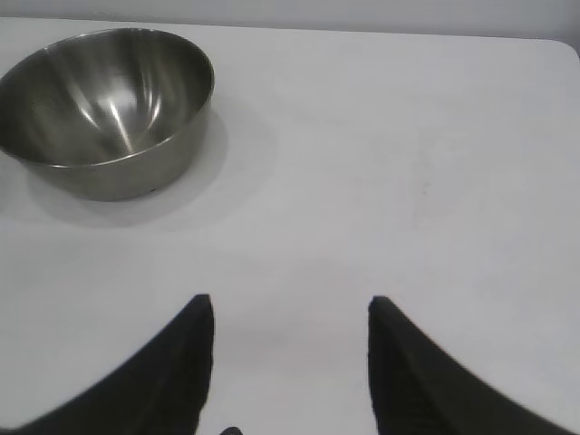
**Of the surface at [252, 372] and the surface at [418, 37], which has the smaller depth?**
surface at [252, 372]

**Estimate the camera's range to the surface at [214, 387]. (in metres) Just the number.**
0.255

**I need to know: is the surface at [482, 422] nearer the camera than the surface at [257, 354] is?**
Yes.

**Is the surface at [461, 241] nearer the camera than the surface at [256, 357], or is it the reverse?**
surface at [256, 357]

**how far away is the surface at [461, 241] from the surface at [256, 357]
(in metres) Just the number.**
0.157

